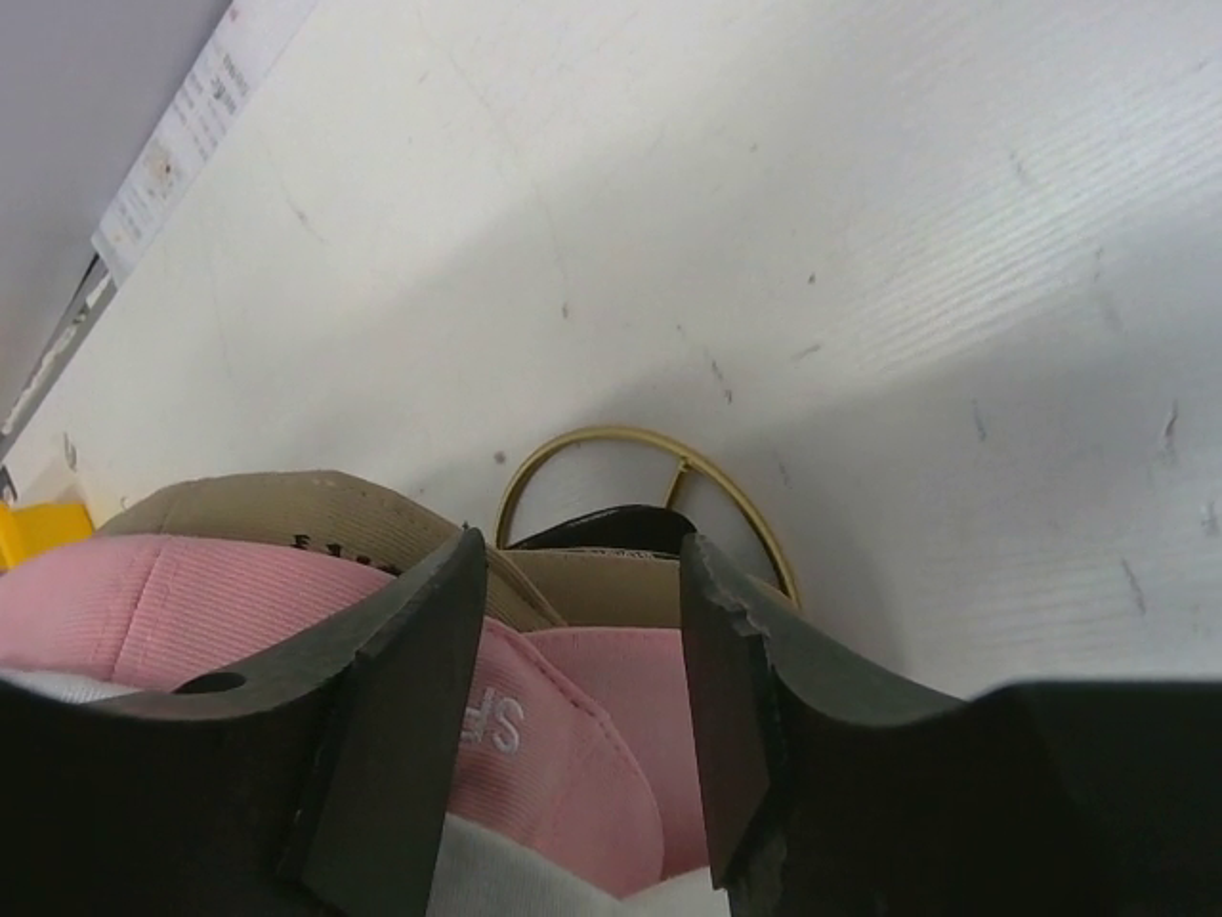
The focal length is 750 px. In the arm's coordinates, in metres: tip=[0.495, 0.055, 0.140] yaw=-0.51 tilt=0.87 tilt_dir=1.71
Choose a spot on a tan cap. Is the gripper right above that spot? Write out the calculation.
Tan cap: at (337, 514)
Where the gripper would land: (809, 454)
Offset right in the picture ≈ -0.072 m
Offset up in the picture ≈ -0.002 m
Picture right, in the arm's axes = (cos(yaw), sin(yaw)) = (cos(-0.51), sin(-0.51)) = (0.873, -0.488)
Picture up, in the arm's axes = (-sin(yaw), cos(yaw)) = (0.488, 0.873)
Move = offset right × picture right + offset up × picture up = -0.072 × (0.873, -0.488) + (-0.002) × (0.488, 0.873) = (-0.064, 0.033) m
Target = tip + move = (0.495, 0.055) + (-0.064, 0.033) = (0.431, 0.088) m
Length of the move = √((-0.064)² + 0.033²) = 0.072 m
Lined up (within 0.02 m)? 0.072 ≥ 0.02, so no
